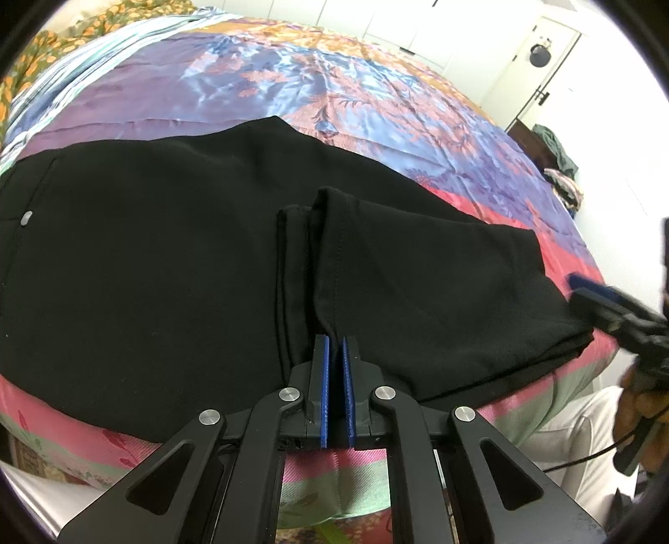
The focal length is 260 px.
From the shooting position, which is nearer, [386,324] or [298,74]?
[386,324]

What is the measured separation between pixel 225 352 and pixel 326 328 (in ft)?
0.166

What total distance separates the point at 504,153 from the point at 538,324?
0.605m

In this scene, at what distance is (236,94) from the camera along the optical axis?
272 mm

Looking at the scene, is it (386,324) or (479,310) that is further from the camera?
(479,310)

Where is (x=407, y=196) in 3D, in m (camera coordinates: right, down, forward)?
(0.069, -0.073, 0.219)

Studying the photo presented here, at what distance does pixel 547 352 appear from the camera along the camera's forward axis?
164 millimetres

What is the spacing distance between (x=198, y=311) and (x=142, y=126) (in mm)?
249

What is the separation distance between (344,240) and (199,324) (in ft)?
0.313

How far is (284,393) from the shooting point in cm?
7.6

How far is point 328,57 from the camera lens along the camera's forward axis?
0.486m

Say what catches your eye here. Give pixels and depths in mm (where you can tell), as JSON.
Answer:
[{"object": "hem", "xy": [330, 251], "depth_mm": 148}, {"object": "black pants", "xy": [167, 260], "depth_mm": 121}, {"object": "door", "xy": [544, 67]}, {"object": "bed", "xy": [376, 105], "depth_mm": 374}]

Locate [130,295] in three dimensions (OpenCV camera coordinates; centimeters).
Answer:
(-10.3, 0.9, 10.3)

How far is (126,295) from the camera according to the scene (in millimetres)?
103

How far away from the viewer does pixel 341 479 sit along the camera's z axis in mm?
97

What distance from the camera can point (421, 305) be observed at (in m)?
0.159

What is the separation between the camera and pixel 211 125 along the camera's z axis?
0.228 meters

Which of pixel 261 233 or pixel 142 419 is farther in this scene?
pixel 261 233
